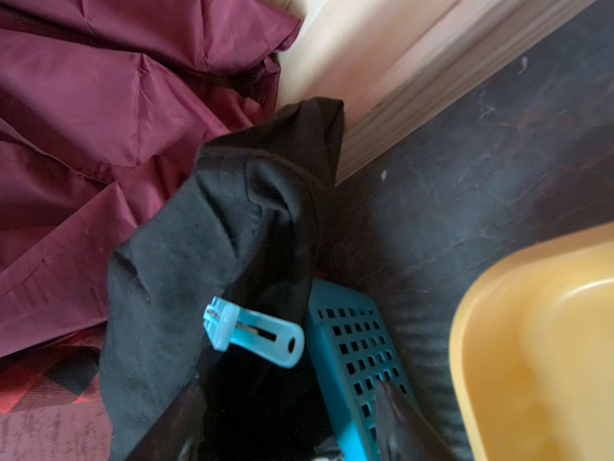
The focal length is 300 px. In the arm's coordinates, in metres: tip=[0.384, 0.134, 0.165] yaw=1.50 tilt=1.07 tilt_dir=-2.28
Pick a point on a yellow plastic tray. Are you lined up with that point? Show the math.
Yellow plastic tray: at (582, 339)
Where the gripper would land if lowered straight down: (495, 335)
Error right in the image ≈ 0.041 m
Error up in the image ≈ 0.006 m
Image right, in the arm's axes = (cos(yaw), sin(yaw)) = (cos(1.50), sin(1.50)) = (0.071, 0.997)
Image up, in the arm's axes = (-sin(yaw), cos(yaw)) = (-0.997, 0.071)
Move = error right * image right + error up * image up = 0.041 * (0.071, 0.997) + 0.006 * (-0.997, 0.071) = (-0.003, 0.041) m
Target = tip + move = (0.384, 0.134) + (-0.003, 0.041) = (0.381, 0.175) m
Length of the move = sqrt((-0.003)^2 + 0.041^2) = 0.041 m
Lined up (within 0.02 m)? 0.041 >= 0.02, so no
